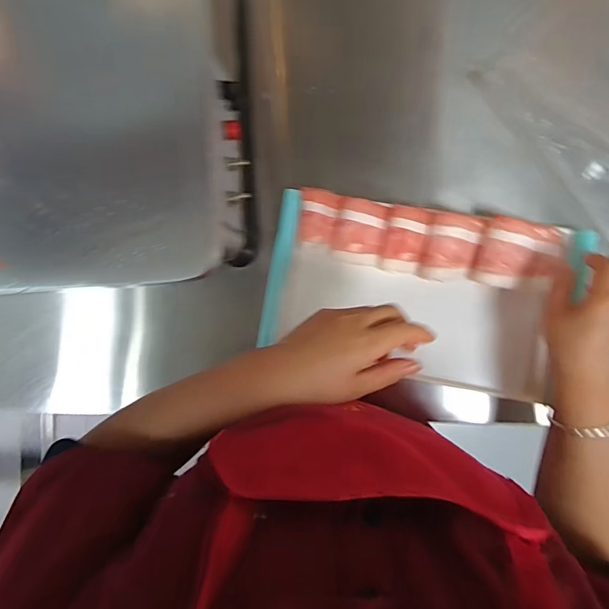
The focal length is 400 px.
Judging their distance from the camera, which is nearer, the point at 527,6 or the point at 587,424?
the point at 587,424

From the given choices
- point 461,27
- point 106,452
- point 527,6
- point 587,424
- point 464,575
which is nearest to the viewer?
point 464,575

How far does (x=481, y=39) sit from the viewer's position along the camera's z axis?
0.971m

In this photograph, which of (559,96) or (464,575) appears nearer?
(464,575)

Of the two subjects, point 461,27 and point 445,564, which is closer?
point 445,564

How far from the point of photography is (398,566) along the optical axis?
21.1 cm

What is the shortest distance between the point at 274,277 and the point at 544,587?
36.7 centimetres

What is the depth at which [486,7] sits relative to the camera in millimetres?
924

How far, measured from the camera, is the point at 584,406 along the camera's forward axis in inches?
13.79

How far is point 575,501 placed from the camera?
34.9 centimetres

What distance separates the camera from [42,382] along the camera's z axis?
178.4 cm

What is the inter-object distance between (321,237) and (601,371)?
0.987ft

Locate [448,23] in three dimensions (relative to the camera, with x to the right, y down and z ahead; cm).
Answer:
(35.5, -69.2, 98.2)

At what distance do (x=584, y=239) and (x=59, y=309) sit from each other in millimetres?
1980

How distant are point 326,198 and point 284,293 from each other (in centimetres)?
12.4

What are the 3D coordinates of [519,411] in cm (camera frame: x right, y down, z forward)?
(24.9, 12.4, 46.3)

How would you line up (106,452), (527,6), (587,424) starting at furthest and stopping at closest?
(527,6)
(587,424)
(106,452)

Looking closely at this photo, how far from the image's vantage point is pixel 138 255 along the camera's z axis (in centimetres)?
28.3

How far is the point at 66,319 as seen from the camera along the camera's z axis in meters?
2.004

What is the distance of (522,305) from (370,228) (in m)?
0.189

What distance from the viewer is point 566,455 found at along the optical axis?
1.166 ft

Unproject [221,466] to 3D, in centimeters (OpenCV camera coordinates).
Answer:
(-5.2, 10.2, 25.1)

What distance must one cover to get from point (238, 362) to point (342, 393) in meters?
0.091
